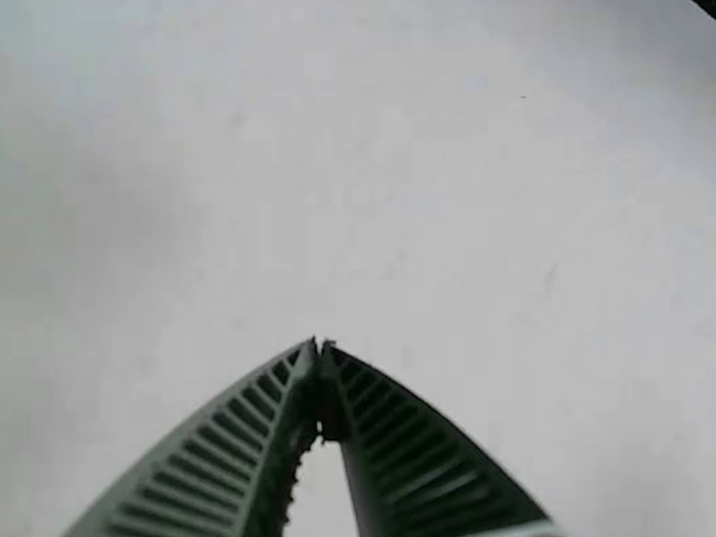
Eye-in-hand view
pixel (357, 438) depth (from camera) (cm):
10.3
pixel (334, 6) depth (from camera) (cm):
21.6
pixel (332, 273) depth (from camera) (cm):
19.8
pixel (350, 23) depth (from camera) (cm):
21.7
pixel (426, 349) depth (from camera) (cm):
20.6
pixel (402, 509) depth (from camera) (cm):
8.9
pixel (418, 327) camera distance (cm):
20.5
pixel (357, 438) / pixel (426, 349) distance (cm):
10.5
